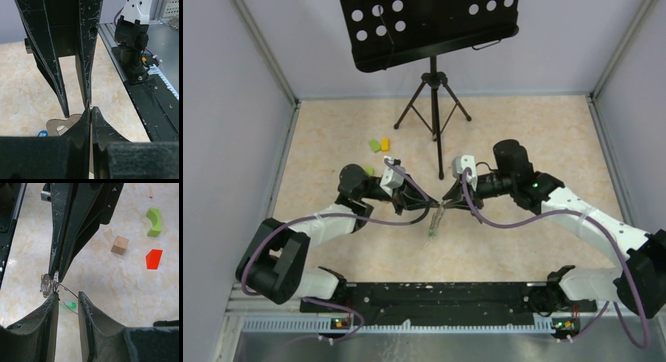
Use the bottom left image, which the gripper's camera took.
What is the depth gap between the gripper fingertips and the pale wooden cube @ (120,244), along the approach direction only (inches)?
8.4 inches
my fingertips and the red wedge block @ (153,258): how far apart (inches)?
11.9 inches
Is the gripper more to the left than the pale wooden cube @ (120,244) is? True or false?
True
